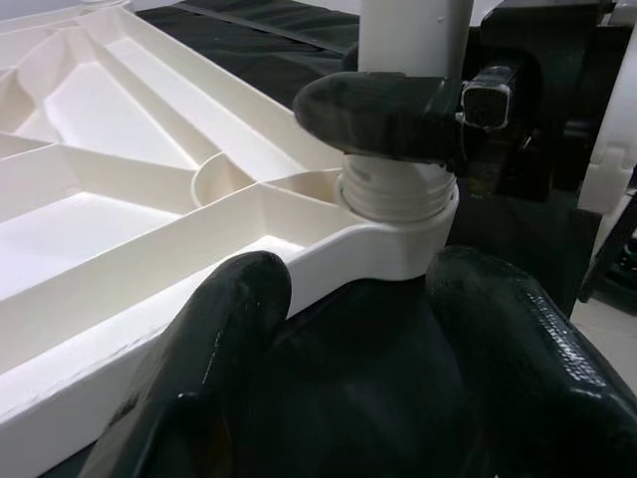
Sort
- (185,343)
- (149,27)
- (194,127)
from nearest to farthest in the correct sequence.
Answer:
(185,343) < (194,127) < (149,27)

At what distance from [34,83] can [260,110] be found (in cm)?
12.2

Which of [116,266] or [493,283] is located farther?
[116,266]

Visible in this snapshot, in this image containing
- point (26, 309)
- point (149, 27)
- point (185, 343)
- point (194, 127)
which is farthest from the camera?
point (149, 27)

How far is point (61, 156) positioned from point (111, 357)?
4.19 inches

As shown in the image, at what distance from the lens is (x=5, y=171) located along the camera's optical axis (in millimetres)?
134

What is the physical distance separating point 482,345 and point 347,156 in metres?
0.059

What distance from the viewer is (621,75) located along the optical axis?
0.075 metres

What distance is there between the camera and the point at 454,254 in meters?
0.090

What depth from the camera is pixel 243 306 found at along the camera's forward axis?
0.232 ft

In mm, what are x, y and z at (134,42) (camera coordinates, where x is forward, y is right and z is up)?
(268, -124, 131)

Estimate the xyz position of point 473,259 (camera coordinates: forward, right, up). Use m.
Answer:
(0.082, 0.031, -0.004)

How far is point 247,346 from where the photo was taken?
7.0 cm

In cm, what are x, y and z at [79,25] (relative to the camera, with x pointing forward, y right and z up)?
(24.5, -14.7, 13.0)

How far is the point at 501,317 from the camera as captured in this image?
6.6 centimetres

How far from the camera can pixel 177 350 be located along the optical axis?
0.060 metres

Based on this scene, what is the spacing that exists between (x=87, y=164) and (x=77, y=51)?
0.146 metres

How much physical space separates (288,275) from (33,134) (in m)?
0.154

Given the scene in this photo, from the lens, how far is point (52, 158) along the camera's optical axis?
14.1 centimetres

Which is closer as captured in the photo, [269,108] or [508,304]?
[508,304]

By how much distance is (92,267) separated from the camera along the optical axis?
0.095 m

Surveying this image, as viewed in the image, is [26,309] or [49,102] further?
[49,102]
